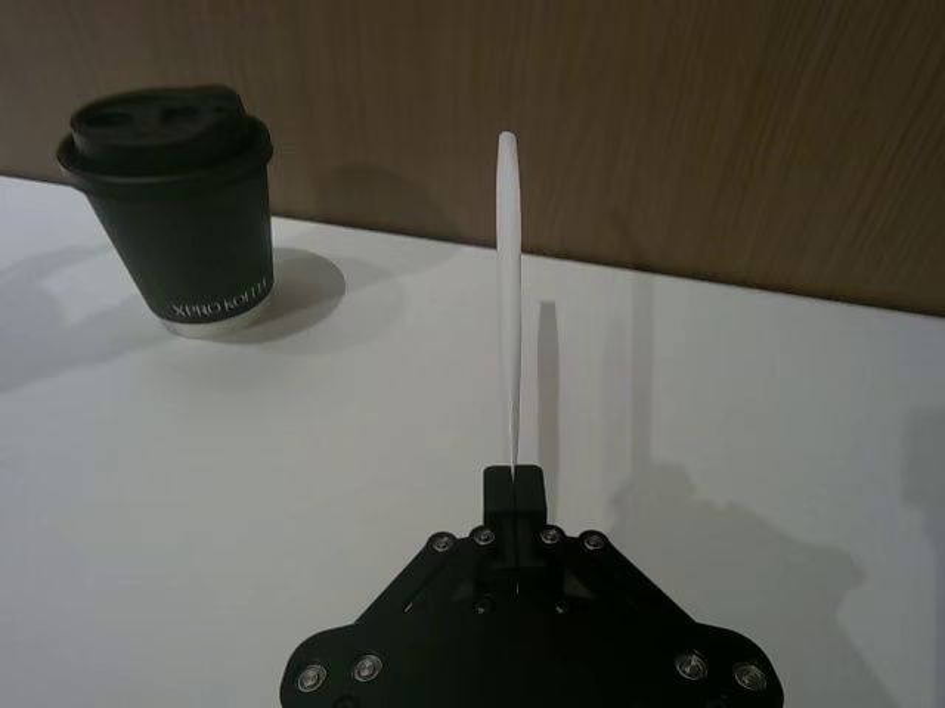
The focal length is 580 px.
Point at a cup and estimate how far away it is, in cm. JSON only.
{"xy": [169, 162], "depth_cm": 23.7}
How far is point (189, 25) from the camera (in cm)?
33.6
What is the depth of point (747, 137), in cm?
32.0
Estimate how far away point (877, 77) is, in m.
0.29
